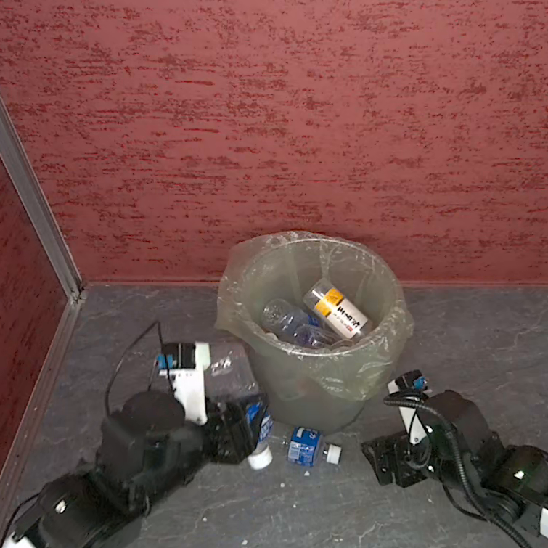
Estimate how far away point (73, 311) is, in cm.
125.3
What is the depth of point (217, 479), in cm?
94.1
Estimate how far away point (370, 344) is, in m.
0.769
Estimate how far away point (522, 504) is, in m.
0.545
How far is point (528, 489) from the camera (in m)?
0.544
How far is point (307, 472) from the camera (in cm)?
94.4
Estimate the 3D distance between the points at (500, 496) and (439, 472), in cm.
10.4
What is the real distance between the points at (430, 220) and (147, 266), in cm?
65.4
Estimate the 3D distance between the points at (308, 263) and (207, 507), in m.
0.461
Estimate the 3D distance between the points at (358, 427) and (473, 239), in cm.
49.8
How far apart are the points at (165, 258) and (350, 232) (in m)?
0.434
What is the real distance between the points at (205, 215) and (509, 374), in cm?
72.1
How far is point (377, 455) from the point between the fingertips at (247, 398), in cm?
19.1
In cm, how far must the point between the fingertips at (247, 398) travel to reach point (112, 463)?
22.7
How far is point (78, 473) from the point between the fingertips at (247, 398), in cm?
23.3
